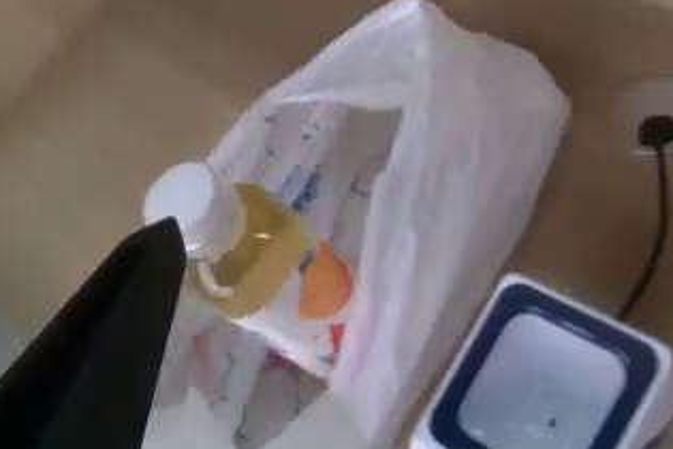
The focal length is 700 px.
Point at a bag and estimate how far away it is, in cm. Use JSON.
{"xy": [441, 112], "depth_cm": 38.3}
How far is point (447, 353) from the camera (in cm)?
41.8
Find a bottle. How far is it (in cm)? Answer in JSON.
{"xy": [270, 276], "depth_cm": 33.8}
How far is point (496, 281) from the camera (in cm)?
42.9
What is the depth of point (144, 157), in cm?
59.4
